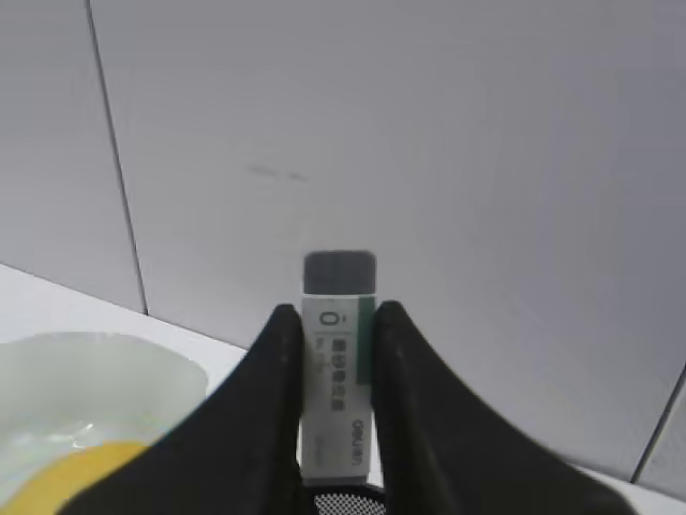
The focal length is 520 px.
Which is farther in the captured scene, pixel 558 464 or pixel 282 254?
pixel 282 254

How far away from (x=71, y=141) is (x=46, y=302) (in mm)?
155

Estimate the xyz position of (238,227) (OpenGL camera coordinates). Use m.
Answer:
(-0.075, 0.007, -0.371)

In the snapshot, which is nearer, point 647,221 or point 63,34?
point 647,221

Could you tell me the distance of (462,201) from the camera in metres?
0.292

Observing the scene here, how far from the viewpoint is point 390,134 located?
292 millimetres

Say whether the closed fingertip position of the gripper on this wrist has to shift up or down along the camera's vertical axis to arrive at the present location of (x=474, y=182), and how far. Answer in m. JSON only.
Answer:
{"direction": "up", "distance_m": 0.055}

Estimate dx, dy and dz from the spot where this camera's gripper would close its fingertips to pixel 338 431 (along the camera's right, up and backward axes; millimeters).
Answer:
(0, -16, 7)

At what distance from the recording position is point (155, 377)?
13.43 inches

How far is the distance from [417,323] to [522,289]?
0.240 ft

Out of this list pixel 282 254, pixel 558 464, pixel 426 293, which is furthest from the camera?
pixel 282 254

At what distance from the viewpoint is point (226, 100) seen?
326 millimetres

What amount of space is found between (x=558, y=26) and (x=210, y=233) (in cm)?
26.0

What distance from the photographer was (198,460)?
0.211 ft

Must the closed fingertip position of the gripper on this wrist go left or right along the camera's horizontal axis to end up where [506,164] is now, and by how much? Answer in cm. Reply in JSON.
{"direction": "right", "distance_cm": 8.5}

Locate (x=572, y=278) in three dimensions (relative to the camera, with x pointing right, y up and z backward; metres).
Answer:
(0.123, -0.022, -0.286)

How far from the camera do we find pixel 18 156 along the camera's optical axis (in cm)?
43.5

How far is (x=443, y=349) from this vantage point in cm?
34.4

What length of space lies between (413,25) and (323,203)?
4.70 inches

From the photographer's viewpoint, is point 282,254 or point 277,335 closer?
point 277,335

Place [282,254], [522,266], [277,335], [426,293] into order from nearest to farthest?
[277,335] → [522,266] → [426,293] → [282,254]

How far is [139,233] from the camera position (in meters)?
0.416

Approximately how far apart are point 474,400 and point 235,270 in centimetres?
32.7

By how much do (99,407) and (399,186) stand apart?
24.1 cm

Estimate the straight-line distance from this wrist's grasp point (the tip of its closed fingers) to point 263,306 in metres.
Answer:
0.282

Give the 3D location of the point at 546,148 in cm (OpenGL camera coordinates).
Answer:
(10.0, 4.4, -26.2)

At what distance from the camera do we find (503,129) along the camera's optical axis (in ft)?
0.872
